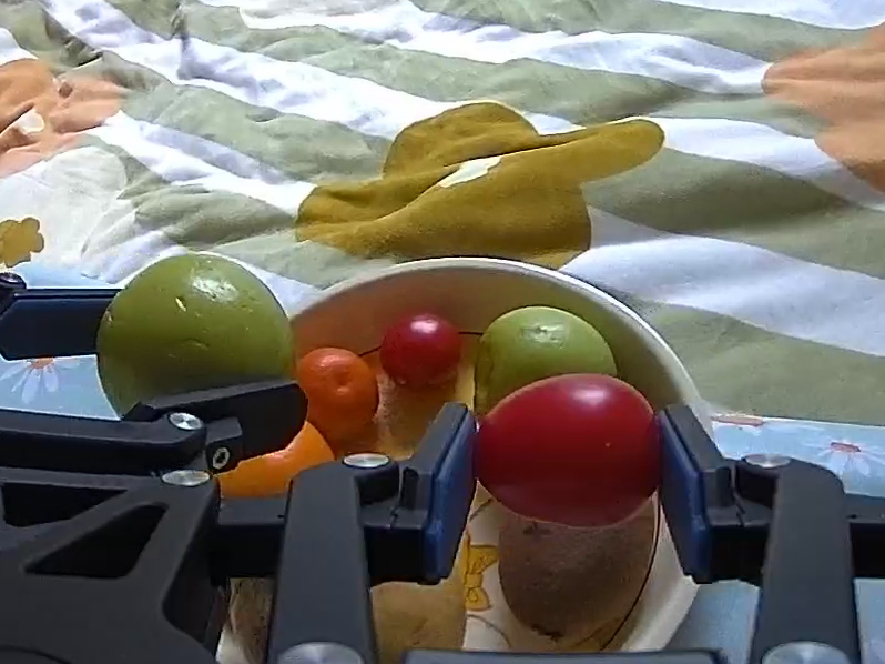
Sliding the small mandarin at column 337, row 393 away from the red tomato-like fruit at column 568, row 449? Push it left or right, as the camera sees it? left
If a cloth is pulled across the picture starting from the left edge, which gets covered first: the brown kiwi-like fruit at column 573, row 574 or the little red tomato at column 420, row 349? the little red tomato
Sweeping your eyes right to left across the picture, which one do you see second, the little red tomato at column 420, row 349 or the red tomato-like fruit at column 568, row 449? the little red tomato
